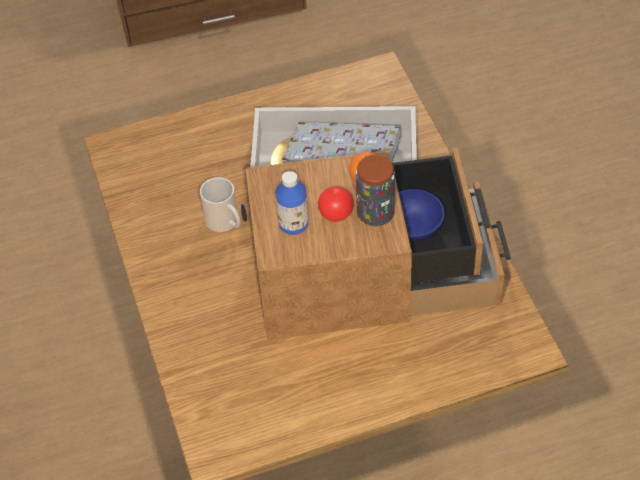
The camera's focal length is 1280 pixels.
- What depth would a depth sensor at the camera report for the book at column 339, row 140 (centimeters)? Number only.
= 296
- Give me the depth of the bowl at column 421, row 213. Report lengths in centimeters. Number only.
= 275
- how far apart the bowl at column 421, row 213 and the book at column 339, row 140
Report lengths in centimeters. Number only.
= 32
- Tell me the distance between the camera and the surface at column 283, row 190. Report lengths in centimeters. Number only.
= 250
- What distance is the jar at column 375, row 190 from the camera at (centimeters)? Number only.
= 250
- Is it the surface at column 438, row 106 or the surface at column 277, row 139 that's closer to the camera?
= surface at column 277, row 139
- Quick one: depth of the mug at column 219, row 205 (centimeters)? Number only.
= 284
